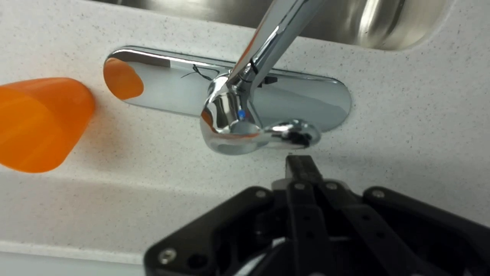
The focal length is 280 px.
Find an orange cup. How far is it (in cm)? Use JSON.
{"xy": [42, 123], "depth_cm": 28.8}
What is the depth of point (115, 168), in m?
0.342
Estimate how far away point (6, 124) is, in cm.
25.9
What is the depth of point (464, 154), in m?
0.335
